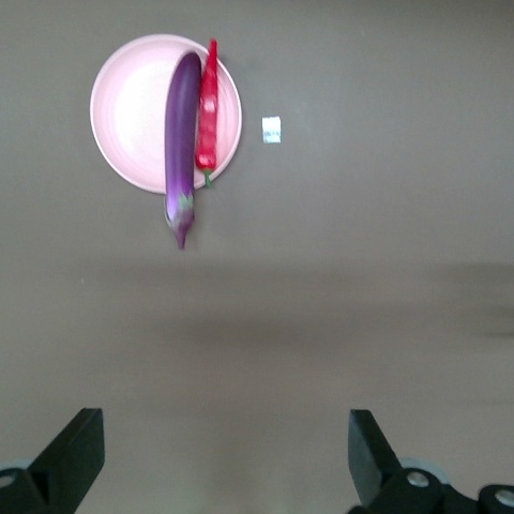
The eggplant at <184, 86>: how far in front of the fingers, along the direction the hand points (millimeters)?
366
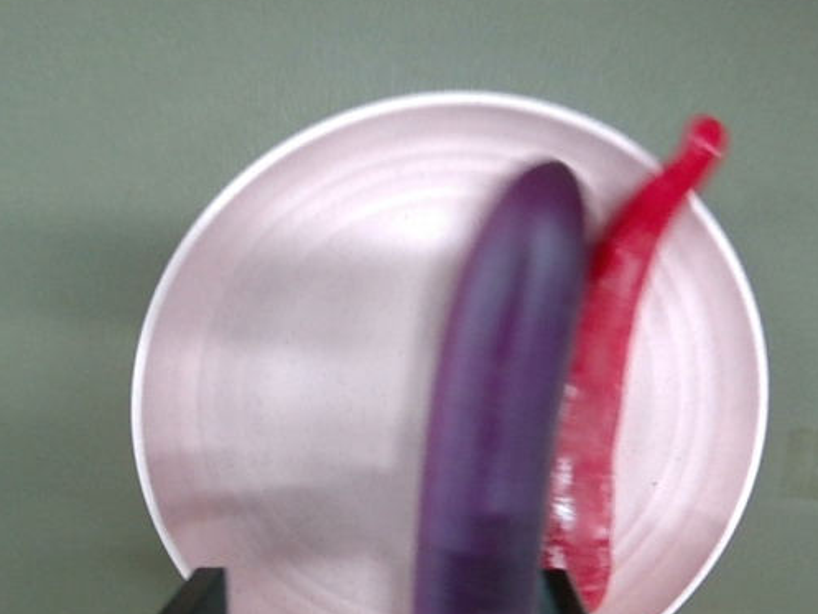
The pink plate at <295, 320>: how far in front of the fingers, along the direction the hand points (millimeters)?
46
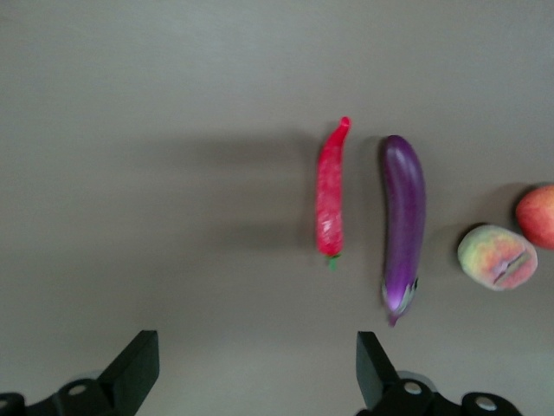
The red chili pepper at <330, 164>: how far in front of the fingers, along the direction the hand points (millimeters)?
195
